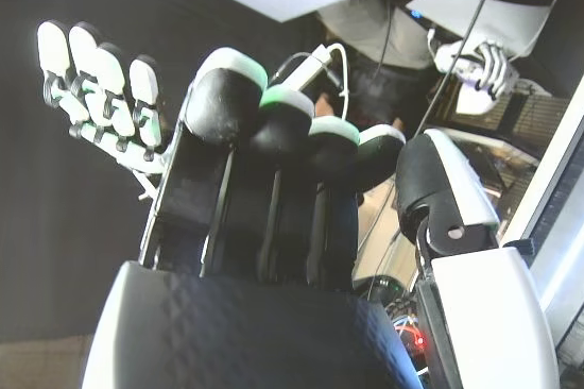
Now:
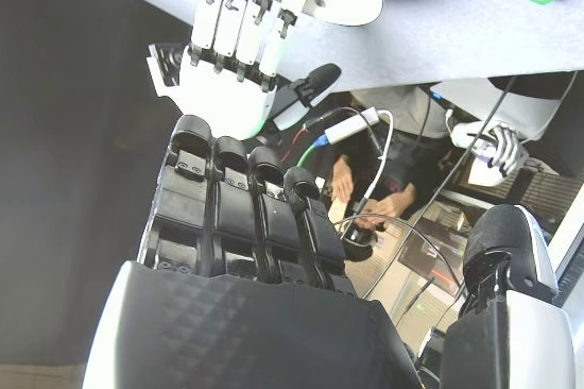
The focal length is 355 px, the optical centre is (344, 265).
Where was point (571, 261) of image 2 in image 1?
[563, 174]
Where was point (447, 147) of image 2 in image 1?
[434, 77]
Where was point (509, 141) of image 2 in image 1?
[496, 60]
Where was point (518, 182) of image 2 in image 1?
[510, 108]
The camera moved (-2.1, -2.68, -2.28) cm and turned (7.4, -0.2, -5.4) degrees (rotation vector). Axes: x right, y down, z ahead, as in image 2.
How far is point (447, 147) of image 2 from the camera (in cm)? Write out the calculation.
In image 1: (434, 77)
Lens distortion: small
Corrected for the turn = (434, 77) rotated by (-7.4, 0.2, 5.4) degrees = (445, 141)
Shift in y = 141 - 147 = -6 px, too small to triangulate
Depth by eye ≈ 173.6 cm
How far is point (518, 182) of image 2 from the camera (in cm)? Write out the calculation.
In image 1: (510, 108)
Lens distortion: small
Corrected for the turn = (510, 108) rotated by (-7.4, 0.2, 5.4) degrees = (516, 175)
Shift in y = 175 - 182 = -7 px, too small to triangulate
Depth by eye ≈ 170.2 cm
